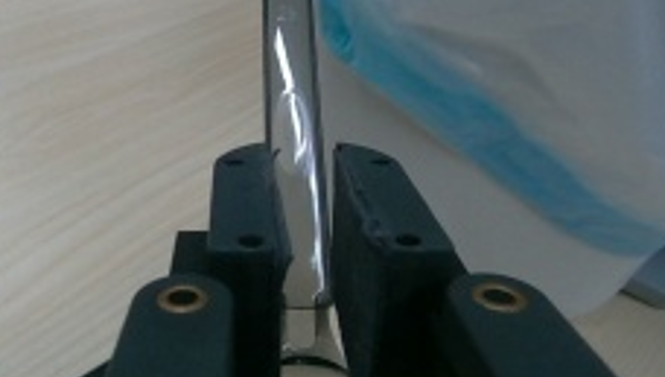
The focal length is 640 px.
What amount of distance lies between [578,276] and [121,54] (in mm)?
295

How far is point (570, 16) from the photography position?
0.182 meters

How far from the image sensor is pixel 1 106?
34.8cm

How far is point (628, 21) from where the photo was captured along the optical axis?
179mm

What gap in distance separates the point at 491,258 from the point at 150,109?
8.30 inches

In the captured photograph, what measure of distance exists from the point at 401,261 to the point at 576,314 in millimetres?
255

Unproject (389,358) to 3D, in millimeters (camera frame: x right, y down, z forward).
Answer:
(7, 21, 82)

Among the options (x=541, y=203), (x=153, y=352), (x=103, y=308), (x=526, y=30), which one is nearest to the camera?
(x=153, y=352)

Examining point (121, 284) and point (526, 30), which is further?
point (121, 284)

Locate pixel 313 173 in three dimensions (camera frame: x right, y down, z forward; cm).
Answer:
(-0.3, -0.3, 10.5)

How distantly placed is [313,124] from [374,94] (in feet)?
0.456

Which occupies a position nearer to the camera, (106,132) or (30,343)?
(30,343)

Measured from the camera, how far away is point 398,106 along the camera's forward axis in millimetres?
235

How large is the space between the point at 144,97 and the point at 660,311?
29.8cm

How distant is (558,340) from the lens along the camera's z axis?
0.067 meters

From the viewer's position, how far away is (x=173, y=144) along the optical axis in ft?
1.152

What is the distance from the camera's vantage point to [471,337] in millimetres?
67

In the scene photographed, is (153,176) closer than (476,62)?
No

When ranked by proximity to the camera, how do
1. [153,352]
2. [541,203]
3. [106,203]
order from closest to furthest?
[153,352]
[541,203]
[106,203]

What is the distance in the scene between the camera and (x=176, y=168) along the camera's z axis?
1.116 ft

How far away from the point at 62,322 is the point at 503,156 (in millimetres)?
194

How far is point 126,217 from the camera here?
1.021ft

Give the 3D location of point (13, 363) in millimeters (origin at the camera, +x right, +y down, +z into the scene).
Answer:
(-133, 73, 252)
